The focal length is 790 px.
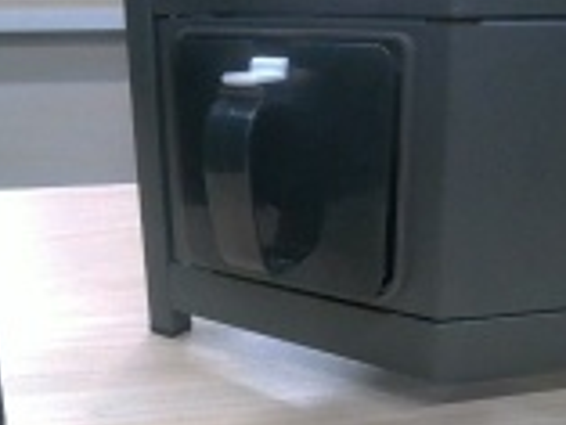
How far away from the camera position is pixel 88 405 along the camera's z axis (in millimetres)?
245

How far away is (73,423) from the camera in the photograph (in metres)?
0.233

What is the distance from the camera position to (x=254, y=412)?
9.56 inches

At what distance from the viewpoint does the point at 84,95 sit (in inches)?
61.80

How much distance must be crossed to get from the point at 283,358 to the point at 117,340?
0.063 m

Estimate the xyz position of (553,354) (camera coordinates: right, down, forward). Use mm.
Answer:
(85, 45, 244)

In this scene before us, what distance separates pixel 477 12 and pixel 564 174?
0.057 m

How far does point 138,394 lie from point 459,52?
0.145 m

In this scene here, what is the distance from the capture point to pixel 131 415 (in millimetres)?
239

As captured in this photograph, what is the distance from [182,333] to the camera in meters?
0.302

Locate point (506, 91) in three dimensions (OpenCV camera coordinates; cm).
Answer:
(6.1, -3.3, 21.5)

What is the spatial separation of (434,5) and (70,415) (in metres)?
0.160

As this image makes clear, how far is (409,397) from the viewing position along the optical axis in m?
0.254

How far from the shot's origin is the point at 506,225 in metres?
0.226

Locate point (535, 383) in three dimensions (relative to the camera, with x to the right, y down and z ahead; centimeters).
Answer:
(8.6, 5.8, 26.3)

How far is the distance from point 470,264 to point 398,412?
5.5cm

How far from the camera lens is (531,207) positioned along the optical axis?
0.227 metres
